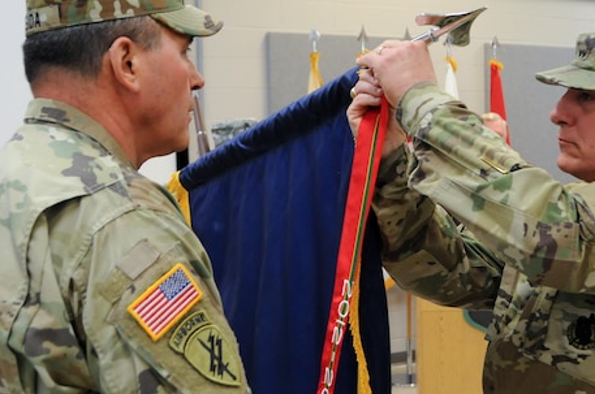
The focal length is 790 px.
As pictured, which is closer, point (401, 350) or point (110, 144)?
point (110, 144)

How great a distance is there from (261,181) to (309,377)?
38cm

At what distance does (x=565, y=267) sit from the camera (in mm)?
1065

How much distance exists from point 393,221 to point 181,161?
3449 millimetres

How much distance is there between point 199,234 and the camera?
1.61 meters

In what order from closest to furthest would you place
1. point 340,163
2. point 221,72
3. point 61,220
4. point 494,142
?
point 61,220 → point 494,142 → point 340,163 → point 221,72

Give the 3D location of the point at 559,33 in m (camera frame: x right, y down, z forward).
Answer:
(1.99, -1.25, 5.89)

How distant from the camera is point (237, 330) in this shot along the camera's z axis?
4.89 feet

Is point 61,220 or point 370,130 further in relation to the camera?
point 370,130

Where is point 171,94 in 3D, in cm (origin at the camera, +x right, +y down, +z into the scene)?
(-17, -14, 107)

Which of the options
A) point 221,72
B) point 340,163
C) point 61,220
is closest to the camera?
point 61,220

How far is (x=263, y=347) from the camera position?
1428 millimetres

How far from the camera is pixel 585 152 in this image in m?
1.35

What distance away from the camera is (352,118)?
4.32 feet

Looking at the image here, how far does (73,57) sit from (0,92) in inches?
135

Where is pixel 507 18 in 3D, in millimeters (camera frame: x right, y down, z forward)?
(1529, -1301, 5686)

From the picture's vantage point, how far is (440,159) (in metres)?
1.17

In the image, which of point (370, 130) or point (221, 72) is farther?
point (221, 72)

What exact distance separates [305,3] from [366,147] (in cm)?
405

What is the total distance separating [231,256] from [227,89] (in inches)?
139

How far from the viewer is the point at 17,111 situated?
422 cm

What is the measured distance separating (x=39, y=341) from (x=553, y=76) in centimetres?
94

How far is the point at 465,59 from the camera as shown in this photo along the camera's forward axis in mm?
5522
